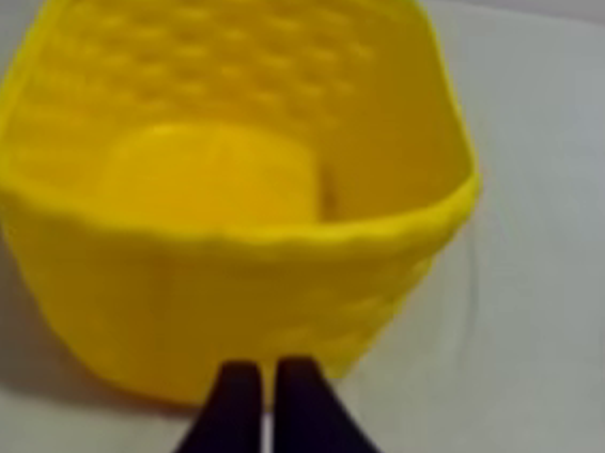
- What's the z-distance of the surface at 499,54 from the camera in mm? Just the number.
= 670
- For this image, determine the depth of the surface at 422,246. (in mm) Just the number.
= 305
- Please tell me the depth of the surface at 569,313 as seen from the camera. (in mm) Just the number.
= 430
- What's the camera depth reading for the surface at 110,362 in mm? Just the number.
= 339
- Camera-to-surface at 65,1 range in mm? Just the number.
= 413
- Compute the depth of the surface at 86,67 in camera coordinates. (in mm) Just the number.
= 441
